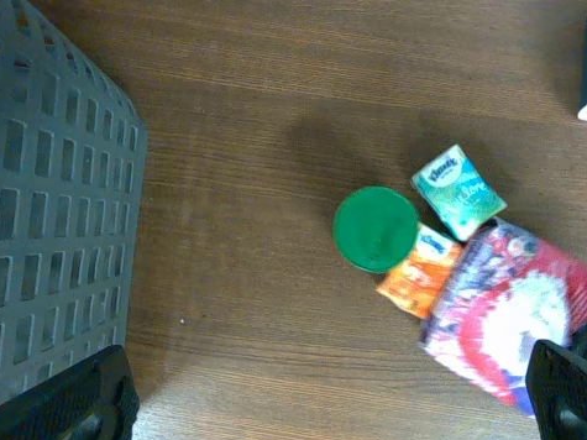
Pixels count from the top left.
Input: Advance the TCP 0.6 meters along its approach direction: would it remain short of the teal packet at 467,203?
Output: No
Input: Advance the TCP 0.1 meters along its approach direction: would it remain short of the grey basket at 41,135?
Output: Yes
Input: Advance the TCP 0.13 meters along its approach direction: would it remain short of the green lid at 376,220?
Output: Yes
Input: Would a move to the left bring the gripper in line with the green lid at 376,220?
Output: No
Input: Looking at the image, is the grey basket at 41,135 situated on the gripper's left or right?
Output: Left
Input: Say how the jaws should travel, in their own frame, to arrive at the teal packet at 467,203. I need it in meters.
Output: Right: 0.120 meters, then down: 0.069 meters, then forward: 0.259 meters
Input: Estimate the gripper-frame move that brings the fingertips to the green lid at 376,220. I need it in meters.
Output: Right: 0.033 meters, then down: 0.062 meters, then forward: 0.209 meters
